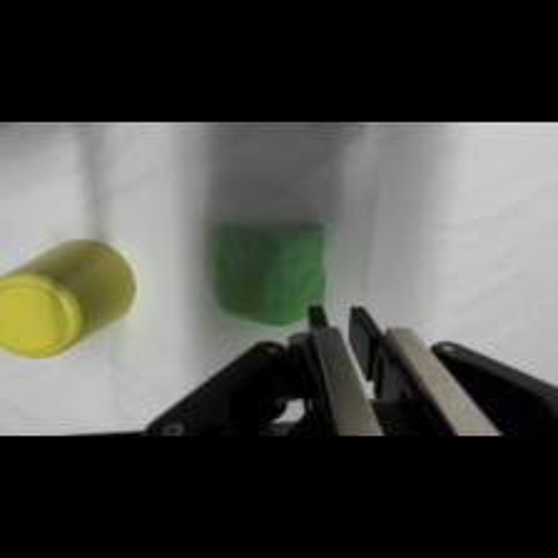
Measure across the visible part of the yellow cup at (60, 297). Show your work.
Physical size ~ 5.8 cm
Endpoints: (40, 260), (82, 336)
Size in pixels = sqrt((82 - 40)**2 + (336 - 260)**2) = 87 px
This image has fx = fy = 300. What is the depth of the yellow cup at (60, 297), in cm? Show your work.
Depth = focal length * physical size / size in pixels = 300 * 5.8 / 87 = 20.0 cm
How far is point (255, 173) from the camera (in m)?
0.258
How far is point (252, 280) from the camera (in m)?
0.247
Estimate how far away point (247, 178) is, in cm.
25.8
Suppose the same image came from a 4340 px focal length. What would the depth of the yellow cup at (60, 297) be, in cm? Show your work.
Depth = focal length * physical size / size in pixels = 4340 * 5.8 / 87 = 289.3 cm
